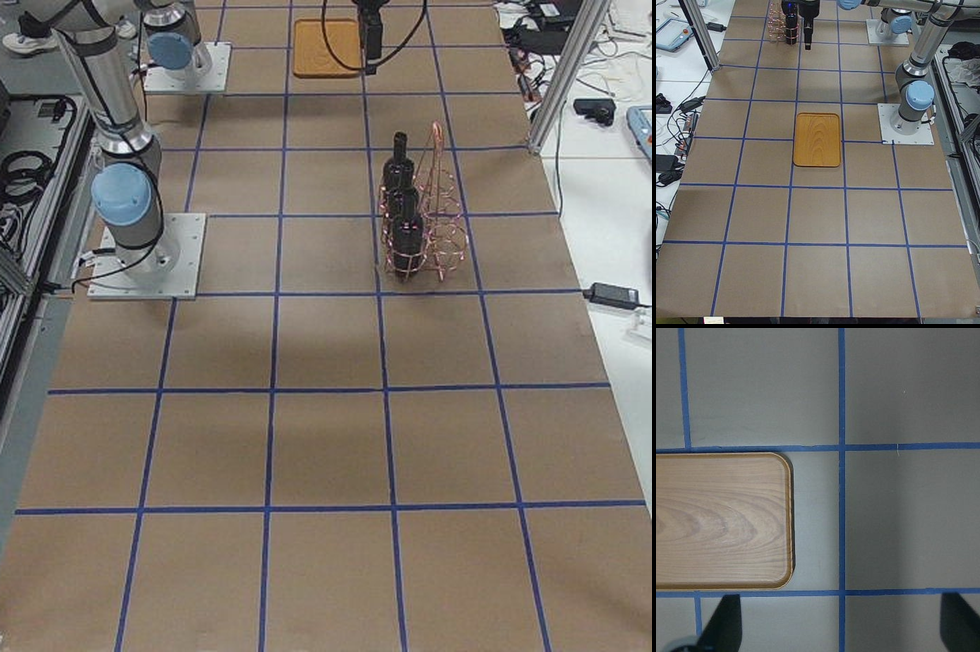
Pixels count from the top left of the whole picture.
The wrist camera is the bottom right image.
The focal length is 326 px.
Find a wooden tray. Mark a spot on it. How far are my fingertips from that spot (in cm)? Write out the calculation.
Where the fingertips would meet: at (838, 601), depth ≈ 16.0 cm
Wooden tray: at (695, 521), depth ≈ 52.8 cm
Ahead = object depth − fingertip depth = 52.8 − 16.0 = 36.8 cm
Right of the fingertips ≈ -20.5 cm
Down from the fingertips ≈ 0.5 cm
Straight-line distance = √(ahead² + right² + down²) = √(36.8² + (-20.5)² + 0.5²) = 42.1 cm
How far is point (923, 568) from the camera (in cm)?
53.7
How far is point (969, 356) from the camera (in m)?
0.495
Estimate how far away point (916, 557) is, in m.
0.535
